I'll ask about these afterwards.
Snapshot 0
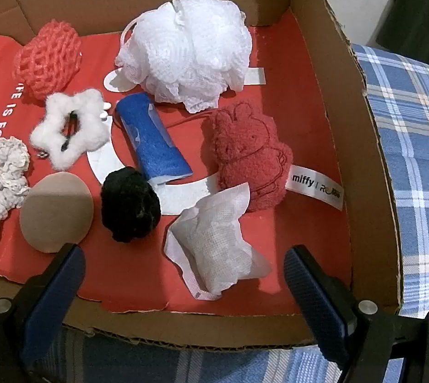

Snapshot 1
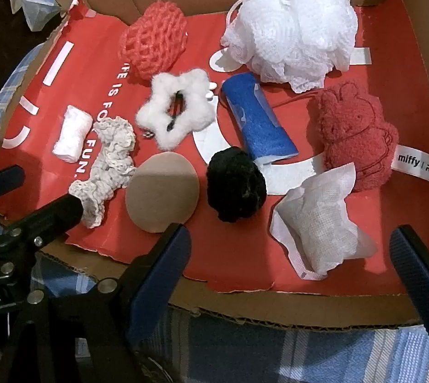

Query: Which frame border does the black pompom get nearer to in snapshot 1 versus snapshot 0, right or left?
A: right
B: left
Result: A: right
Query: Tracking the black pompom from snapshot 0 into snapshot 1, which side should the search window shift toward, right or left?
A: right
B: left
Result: A: right
